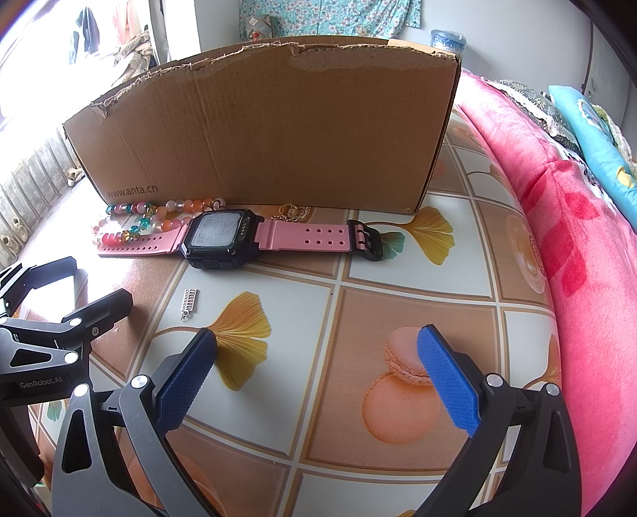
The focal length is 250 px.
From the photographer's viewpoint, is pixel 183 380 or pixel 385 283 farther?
pixel 385 283

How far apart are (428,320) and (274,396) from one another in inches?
3.39

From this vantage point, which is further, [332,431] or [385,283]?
[385,283]

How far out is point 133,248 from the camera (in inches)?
5.90

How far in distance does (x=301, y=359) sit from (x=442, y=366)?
2.51 inches

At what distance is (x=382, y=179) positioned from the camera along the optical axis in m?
0.137

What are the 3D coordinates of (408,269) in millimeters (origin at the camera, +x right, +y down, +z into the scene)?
(54, 4, 135)

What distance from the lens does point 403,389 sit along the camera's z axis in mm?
97

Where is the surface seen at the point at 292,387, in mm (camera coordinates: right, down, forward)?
(-11, 58, 100)

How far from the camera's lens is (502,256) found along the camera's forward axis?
5.34 inches

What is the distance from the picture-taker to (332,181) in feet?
0.475

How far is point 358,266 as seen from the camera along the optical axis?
0.138 metres

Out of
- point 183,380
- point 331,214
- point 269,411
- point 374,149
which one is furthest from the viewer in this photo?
point 331,214

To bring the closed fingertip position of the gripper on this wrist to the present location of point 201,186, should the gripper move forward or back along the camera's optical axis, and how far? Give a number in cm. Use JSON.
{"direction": "forward", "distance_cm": 2.6}

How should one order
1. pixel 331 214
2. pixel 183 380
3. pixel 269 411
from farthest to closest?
1. pixel 331 214
2. pixel 269 411
3. pixel 183 380

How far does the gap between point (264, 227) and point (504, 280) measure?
0.524ft

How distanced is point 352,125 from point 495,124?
36.1cm

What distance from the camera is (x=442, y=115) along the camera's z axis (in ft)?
0.306

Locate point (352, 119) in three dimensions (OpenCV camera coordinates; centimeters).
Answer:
(1.8, -7.2, 10.6)

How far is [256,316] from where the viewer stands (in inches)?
4.81

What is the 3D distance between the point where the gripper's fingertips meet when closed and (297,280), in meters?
0.029

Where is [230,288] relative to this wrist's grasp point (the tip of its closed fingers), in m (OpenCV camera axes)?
(-0.050, -0.022, 0.003)

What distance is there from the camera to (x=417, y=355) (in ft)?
0.346

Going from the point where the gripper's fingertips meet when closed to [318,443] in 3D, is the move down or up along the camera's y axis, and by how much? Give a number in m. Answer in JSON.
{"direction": "down", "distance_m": 0.043}

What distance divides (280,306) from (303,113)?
101mm

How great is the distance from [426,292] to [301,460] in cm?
10.7

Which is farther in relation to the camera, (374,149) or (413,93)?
(374,149)
